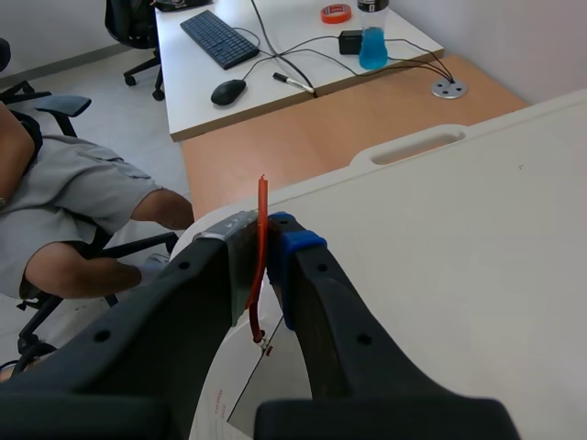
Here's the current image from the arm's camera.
Prompt: Depth to the point at (503, 49), please. I need it in inches.
Response: Depth: 28.5 inches.

Prompt: What's the distance from my viewpoint to the point at (295, 82), in inches?
Response: About 33.4 inches.

Prompt: From the camera, how far is the point at (185, 27), in inches?
Response: Roughly 45.0 inches.

Prompt: How far is the point at (154, 34) from me, looking through this camera, in inches?
Response: 78.2 inches from the camera.

Prompt: Camera distance of the point at (233, 354), in inches?
Response: Estimated at 10.5 inches.

Prompt: please estimate depth for the point at (467, 19)
I need it in inches.
Response: About 31.0 inches from the camera.

Prompt: How far is the point at (467, 19) from the point at (295, 82), in inches?
Response: Roughly 16.0 inches.

Prompt: Estimate how far from the lens the point at (532, 43) is. I need it in inches.
Response: Around 25.9 inches.

